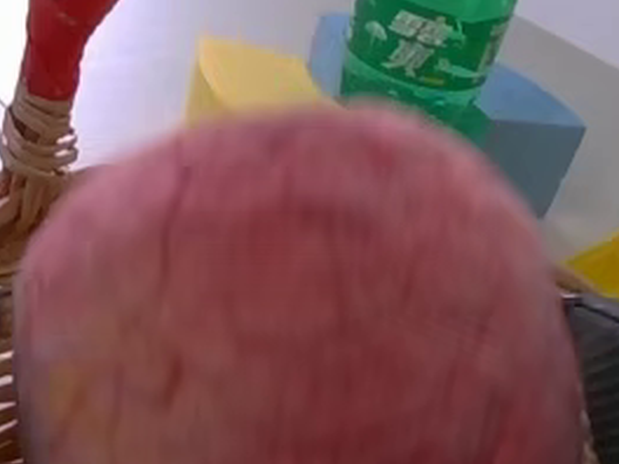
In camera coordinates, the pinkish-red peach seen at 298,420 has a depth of 8.1 centimeters.
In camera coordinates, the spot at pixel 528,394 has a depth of 9.0 centimeters.
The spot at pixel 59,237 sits 9.7 centimeters from the camera.
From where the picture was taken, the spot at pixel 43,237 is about 9.9 centimeters away.
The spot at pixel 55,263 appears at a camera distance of 9.5 centimeters.
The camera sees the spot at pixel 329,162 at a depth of 9.4 centimeters.
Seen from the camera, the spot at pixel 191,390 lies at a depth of 8.2 centimeters.
